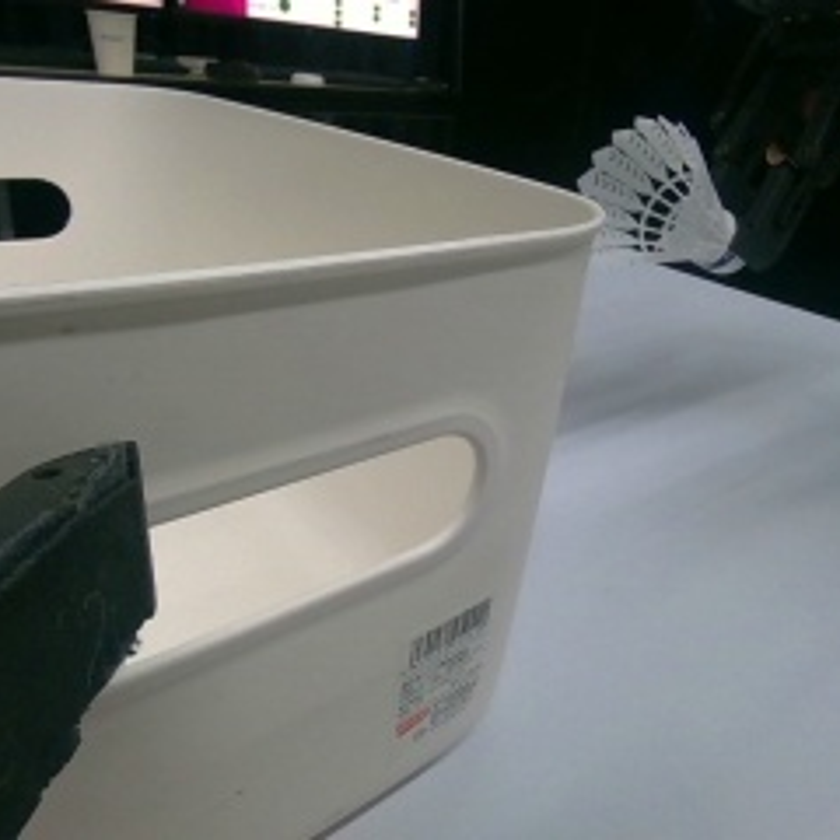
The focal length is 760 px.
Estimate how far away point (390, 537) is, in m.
0.269
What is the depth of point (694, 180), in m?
0.309
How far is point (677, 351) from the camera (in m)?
0.521
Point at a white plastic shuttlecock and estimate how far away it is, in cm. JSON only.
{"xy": [670, 222], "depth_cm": 31.4}
